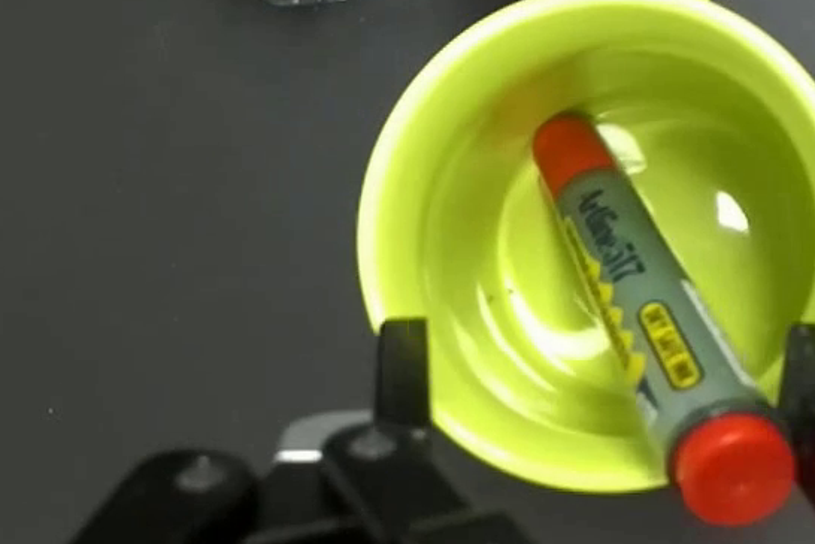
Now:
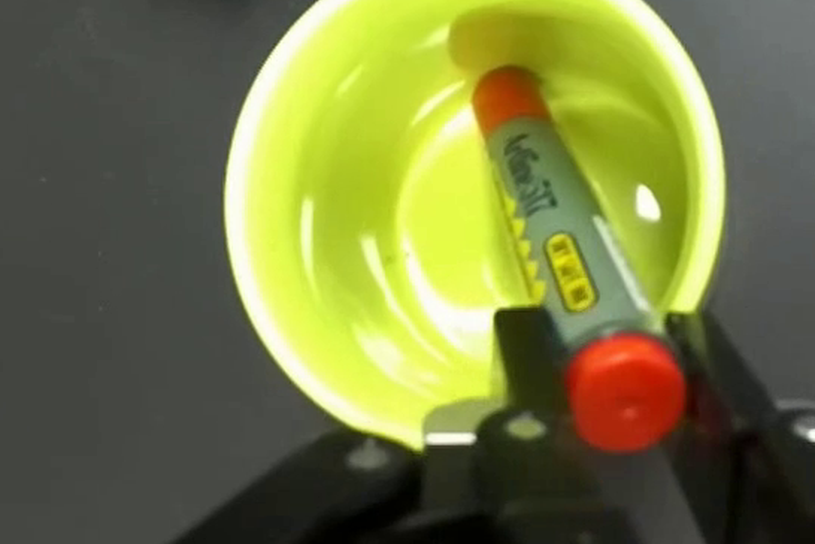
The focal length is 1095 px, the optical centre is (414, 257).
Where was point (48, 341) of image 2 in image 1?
[125, 349]
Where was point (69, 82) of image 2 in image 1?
[142, 97]
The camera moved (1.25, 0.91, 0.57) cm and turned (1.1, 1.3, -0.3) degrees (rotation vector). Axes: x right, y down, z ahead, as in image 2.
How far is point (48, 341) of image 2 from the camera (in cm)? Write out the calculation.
Match in image 1: (125, 349)
Lens distortion: small
With the camera's turn undone = (125, 349) rotated by (-1.1, -1.3, 0.3) degrees = (97, 369)
Parallax in x = 97 - 48 = 49 px
Pixels from centre = 97 - 414 = -317 px
Depth = (focal length · move right - pixels from centre · move ahead) / parallax = (1095 · 1.25 - (-317) · 0.57) / 49 = (1368.75 - (-180.69)) / 49 = 1549.44 / 49 = 31.6 cm
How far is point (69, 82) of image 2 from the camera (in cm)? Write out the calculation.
Match in image 1: (142, 97)
Lens distortion: small
With the camera's turn undone = (142, 97) rotated by (-1.1, -1.3, 0.3) degrees = (117, 116)
Parallax in x = 117 - 69 = 48 px
Pixels from centre = 117 - 414 = -297 px
Depth = (focal length · move right - pixels from centre · move ahead) / parallax = (1095 · 1.25 - (-297) · 0.57) / 48 = (1368.75 - (-169.29)) / 48 = 1538.04 / 48 = 32.0 cm
